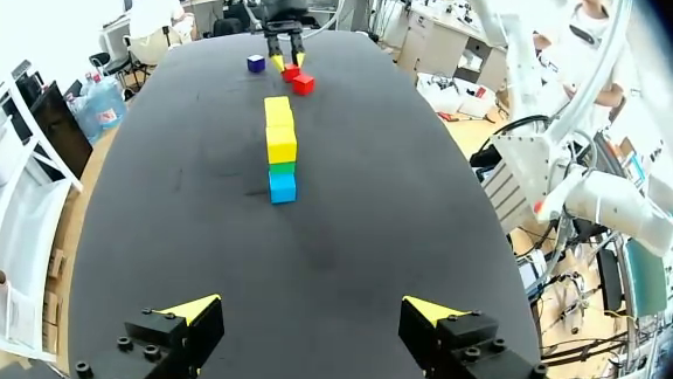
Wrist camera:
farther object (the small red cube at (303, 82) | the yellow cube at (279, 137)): small red cube
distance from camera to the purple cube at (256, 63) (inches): 19
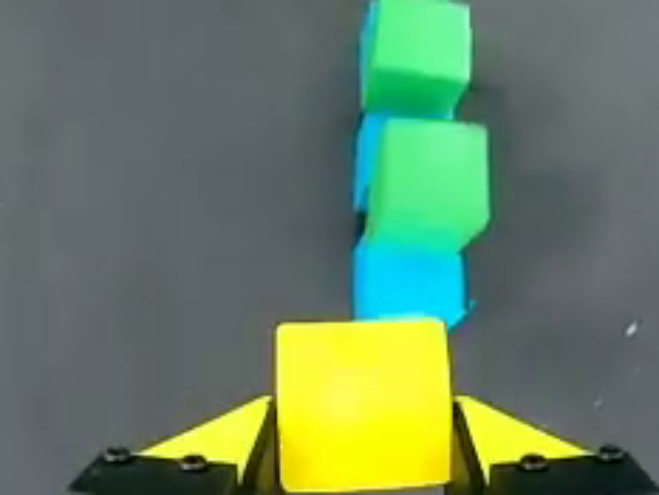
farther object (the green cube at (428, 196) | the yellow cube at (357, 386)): green cube
